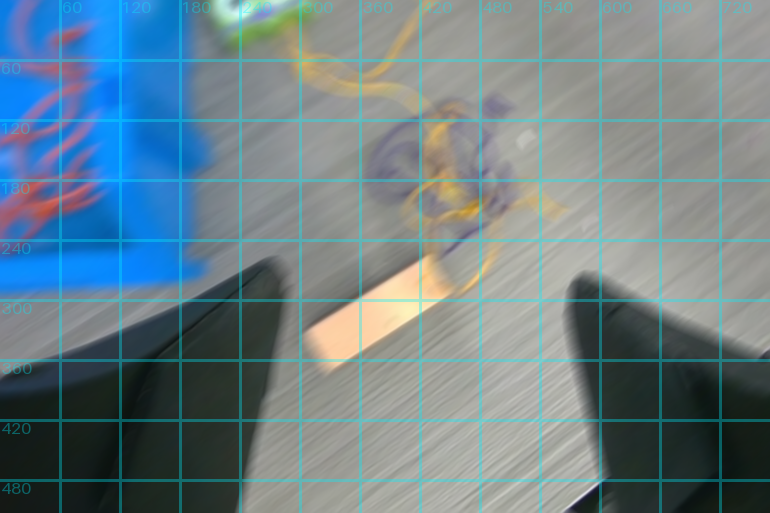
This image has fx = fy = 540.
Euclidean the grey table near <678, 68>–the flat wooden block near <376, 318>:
241mm
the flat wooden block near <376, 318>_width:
25mm
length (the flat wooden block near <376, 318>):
75mm
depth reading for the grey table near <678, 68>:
333mm
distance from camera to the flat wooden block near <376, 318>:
280mm
